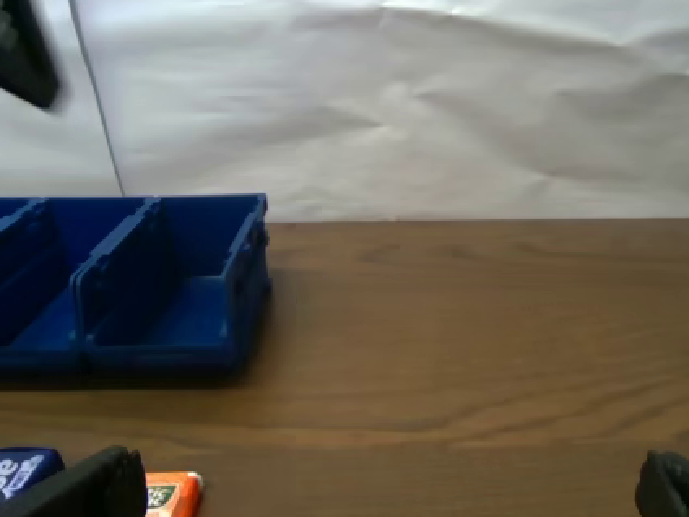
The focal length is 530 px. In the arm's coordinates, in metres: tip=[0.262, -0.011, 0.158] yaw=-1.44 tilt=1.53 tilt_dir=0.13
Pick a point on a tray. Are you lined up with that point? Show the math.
Tray: pixel (93, 293)
Where the gripper would land if lowered straight down: below the picture
Error right in the picture: about -0.206 m
Error up in the picture: about 0.226 m
Picture right, in the arm's axes = (cos(yaw), sin(yaw)) = (cos(-1.44), sin(-1.44)) = (0.130, -0.991)
Picture up, in the arm's axes = (-sin(yaw), cos(yaw)) = (0.991, 0.130)
Move = error right * picture right + error up * picture up = -0.206 * (0.130, -0.991) + 0.226 * (0.991, 0.130) = (0.197, 0.234) m
Target = tip + move = (0.262, -0.011) + (0.197, 0.234) = (0.459, 0.223) m
Distance to move = sqrt(0.197^2 + 0.234^2) = 0.306 m
Lined up (within 0.02 m)? 0.306 >= 0.02, so no
